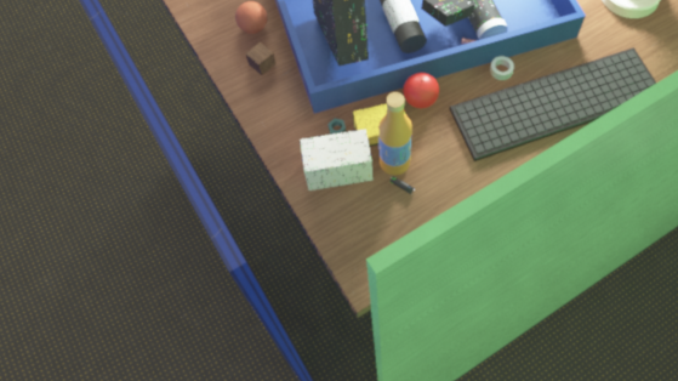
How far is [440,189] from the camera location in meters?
1.36

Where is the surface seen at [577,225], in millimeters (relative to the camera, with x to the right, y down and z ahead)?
(420, 62, 1211)

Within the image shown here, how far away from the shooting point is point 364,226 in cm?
133.6

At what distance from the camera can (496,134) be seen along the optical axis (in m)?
1.38

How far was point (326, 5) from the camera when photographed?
1353 millimetres

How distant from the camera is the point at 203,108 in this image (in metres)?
2.54

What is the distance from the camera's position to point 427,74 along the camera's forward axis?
1.40 m

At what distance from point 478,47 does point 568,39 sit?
231 millimetres

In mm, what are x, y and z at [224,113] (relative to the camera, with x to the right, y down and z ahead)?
(-396, -272, 2521)

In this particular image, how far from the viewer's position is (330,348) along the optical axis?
7.068ft

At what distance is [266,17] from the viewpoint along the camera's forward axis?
1507mm

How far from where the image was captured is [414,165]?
138.2cm

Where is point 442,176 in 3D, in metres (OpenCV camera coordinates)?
(0.202, -0.027, 1.368)
